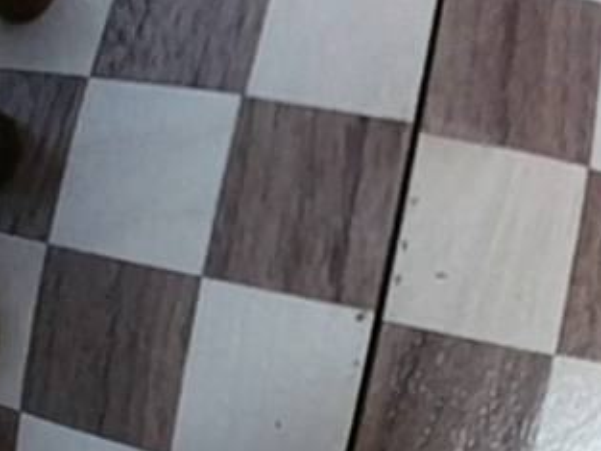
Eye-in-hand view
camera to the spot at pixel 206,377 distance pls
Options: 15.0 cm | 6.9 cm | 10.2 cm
10.2 cm
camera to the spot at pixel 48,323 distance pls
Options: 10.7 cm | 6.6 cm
10.7 cm
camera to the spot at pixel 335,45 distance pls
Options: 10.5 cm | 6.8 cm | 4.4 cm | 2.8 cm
10.5 cm
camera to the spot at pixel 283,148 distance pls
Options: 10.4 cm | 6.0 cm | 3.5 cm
10.4 cm
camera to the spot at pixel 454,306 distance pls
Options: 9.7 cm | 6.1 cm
9.7 cm
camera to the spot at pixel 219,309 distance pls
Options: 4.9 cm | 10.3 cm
10.3 cm
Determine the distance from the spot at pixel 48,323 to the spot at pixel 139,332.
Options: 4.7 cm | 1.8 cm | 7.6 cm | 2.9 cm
1.8 cm
